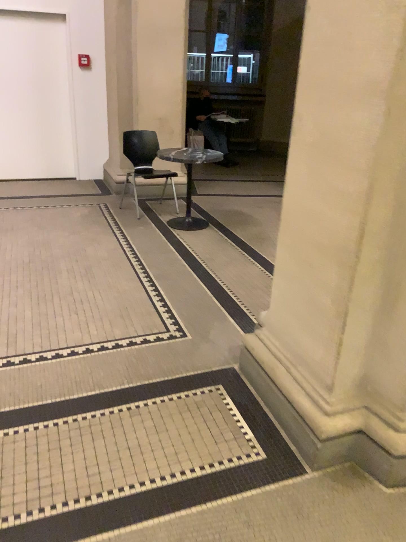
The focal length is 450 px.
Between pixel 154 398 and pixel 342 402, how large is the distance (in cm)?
86

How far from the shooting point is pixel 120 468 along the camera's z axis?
1.75 metres

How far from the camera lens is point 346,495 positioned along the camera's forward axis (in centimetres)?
169

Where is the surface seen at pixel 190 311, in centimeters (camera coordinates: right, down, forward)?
(-8, 30, 293)

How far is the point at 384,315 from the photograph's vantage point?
165 cm

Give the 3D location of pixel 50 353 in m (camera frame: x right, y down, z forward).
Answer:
(-0.81, 0.48, 2.42)

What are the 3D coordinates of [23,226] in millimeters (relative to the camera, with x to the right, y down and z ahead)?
(-1709, -368, 4293)

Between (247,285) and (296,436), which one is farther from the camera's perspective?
(247,285)

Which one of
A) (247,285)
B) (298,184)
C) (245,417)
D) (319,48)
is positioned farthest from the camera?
(247,285)

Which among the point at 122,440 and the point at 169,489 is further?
the point at 122,440

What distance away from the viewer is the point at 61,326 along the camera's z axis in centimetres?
269

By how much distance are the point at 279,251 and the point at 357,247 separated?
0.48m

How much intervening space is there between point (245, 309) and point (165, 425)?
1.19 m

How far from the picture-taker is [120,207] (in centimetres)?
499

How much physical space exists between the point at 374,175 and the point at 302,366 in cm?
88

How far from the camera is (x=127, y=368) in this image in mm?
2330

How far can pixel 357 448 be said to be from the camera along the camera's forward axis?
1803 millimetres

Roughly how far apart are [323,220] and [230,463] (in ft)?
3.36

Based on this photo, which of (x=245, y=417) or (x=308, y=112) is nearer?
(x=308, y=112)

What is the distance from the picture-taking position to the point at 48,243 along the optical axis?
392cm

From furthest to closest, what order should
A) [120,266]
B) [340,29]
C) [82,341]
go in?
[120,266]
[82,341]
[340,29]

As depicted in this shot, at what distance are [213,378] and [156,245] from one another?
6.30ft

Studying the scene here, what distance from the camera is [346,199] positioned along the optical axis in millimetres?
1567
